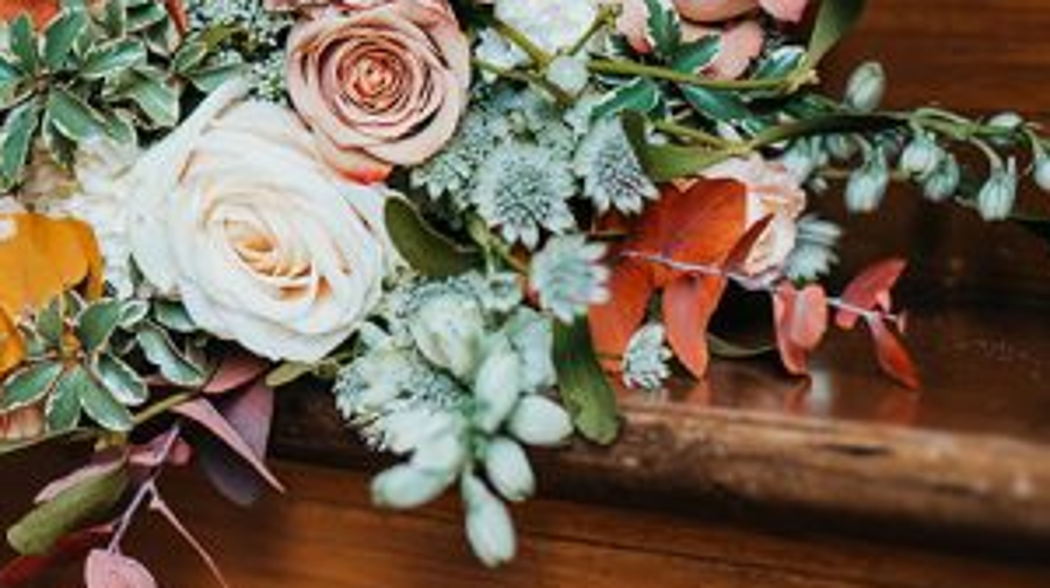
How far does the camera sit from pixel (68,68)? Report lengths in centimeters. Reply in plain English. Along the camera's viewing axis, pixel (68,68) is 73.6 centimeters out.
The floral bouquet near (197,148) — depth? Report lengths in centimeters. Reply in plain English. The floral bouquet near (197,148) appears at a camera distance of 72.4 centimeters.
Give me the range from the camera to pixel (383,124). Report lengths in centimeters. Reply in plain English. The depth of pixel (383,124) is 71.7 centimeters.
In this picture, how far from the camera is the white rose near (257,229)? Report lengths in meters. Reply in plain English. The z-distance from the camera to the white rose near (257,229) is 0.704 meters.
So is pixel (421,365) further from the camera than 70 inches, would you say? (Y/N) N
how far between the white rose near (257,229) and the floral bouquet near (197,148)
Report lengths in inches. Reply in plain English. As the crow flies, the white rose near (257,229) to the floral bouquet near (197,148) is 1.2 inches.
